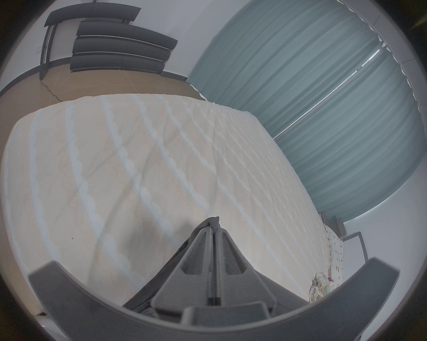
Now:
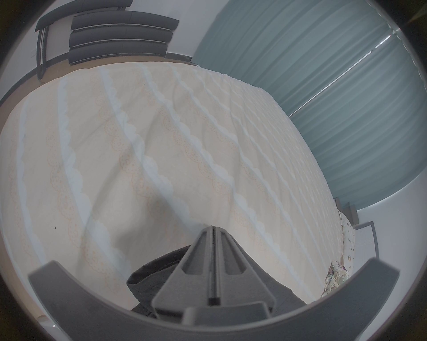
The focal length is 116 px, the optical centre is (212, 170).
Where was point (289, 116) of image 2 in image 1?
[275, 137]
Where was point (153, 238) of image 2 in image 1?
[147, 247]
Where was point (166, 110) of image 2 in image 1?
[158, 147]
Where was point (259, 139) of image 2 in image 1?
[237, 167]
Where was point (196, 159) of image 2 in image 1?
[180, 189]
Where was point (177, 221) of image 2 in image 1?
[164, 236]
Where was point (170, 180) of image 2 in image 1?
[159, 206]
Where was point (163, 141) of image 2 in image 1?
[155, 174]
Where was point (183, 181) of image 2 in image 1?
[169, 207]
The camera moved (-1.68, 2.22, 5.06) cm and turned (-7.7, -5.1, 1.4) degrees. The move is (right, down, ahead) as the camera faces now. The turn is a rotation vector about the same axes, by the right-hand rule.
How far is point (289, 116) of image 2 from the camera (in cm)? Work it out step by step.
In image 1: (275, 137)
Lens distortion: too large to triangulate
Depth ~ 109.2 cm
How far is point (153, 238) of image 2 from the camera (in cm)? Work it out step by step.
In image 1: (147, 247)
Lens distortion: too large to triangulate
Depth ~ 8.9 cm
